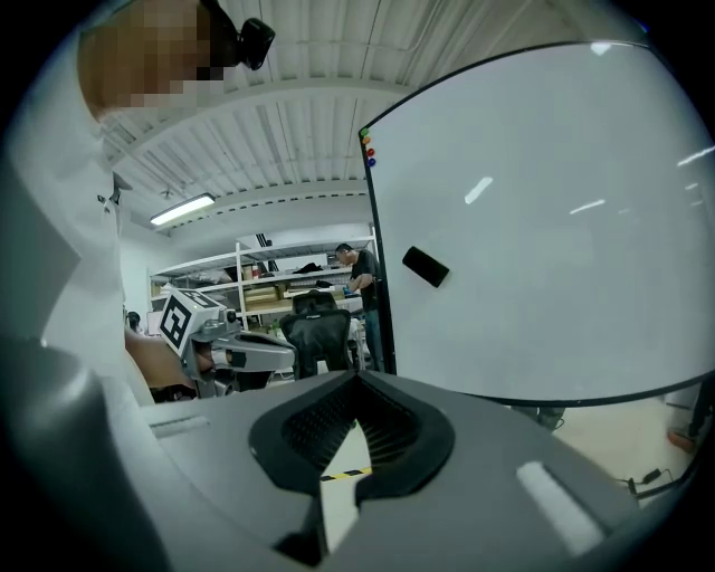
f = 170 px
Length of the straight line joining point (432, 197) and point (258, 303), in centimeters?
245.7cm

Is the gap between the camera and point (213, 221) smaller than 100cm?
no

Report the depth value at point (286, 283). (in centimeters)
The camera is 232.2cm from point (286, 283).

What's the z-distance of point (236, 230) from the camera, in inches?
It's 114.2in away.

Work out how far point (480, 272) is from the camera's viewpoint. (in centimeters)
About 35.9cm.

